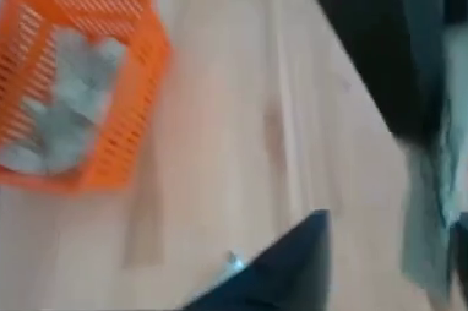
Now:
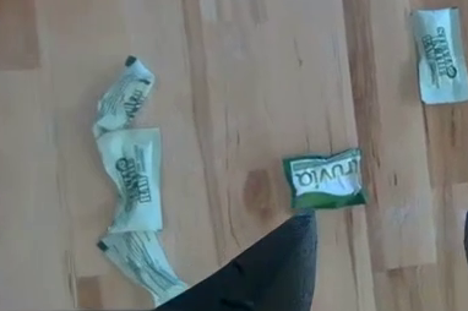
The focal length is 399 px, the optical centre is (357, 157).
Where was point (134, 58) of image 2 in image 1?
[234, 256]
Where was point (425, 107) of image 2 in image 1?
out of view
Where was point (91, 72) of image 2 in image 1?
[200, 267]
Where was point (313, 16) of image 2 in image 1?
[386, 209]
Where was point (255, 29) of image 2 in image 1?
[336, 224]
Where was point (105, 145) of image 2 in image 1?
out of view
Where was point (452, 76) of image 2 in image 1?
out of view
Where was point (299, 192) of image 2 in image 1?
out of view
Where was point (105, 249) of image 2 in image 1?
out of view
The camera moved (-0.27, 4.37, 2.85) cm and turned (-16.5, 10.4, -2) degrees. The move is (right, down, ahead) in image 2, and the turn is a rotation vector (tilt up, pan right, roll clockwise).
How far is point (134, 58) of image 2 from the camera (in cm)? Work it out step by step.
Same point in image 1: (234, 256)
Lens distortion: small
Corrected for the turn = (234, 256) rotated by (16.5, -10.4, 2) degrees = (152, 136)
Parallax in y = 136 - 58 = 78 px
Pixels from centre = 136 - 157 = -21 px
Depth = (focal length · move down - pixels from centre · move ahead) / parallax = (399 · 4.37 - (-21) · 2.85) / 78 = (1743.63 - (-59.85)) / 78 = 1803.48 / 78 = 23.1 cm
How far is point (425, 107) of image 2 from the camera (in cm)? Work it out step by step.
Same point in image 1: out of view, so can't triangulate
Estimated depth ≈ 25.7 cm
